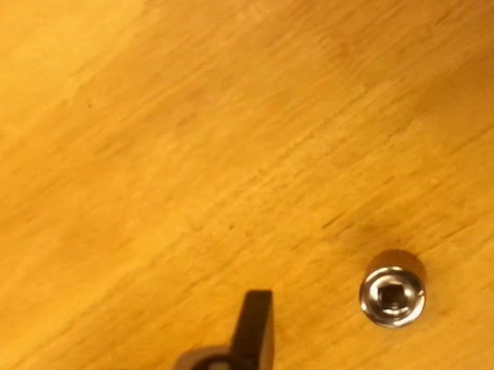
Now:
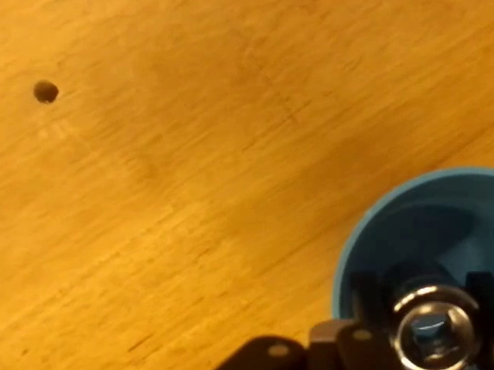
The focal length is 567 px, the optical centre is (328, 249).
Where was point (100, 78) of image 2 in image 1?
out of view
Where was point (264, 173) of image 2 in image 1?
[458, 46]
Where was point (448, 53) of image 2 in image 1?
out of view
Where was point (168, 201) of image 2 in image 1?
[360, 80]
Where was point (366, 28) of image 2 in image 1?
out of view
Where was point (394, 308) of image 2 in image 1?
moved
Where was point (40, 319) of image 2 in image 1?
[243, 197]
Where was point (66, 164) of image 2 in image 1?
[263, 47]
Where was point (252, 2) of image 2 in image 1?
out of view
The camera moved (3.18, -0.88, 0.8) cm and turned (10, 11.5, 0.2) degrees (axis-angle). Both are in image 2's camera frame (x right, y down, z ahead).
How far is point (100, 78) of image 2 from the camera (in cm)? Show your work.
In image 1: out of view, so can't triangulate
Estimated depth ≈ 23.6 cm
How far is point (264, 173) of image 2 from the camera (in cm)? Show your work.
In image 1: (458, 46)
Lens distortion: small
With the camera's turn undone = (458, 46) rotated by (-10, -11.5, -0.2) degrees = (338, 156)
Shift in x = 338 − 264 = 74 px
Pixels from centre = 338 − 328 = 10 px
Depth = (focal length × move right − pixels from centre × move ahead) ÷ shift = (567 × 3.18 − 10 × 0.8) ÷ 74 = (1803.06 − 8) ÷ 74 = 1795.06 ÷ 74 = 24.3 cm
